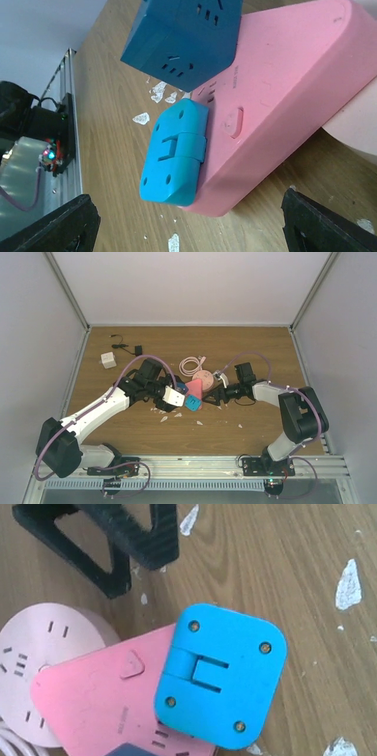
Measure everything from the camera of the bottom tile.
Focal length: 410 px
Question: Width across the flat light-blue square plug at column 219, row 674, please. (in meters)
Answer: 0.055

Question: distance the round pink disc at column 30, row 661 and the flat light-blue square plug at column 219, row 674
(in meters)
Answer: 0.150

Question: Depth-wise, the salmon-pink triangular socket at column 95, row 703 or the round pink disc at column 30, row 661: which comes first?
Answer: salmon-pink triangular socket

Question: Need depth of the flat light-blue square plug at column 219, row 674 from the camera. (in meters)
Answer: 0.198

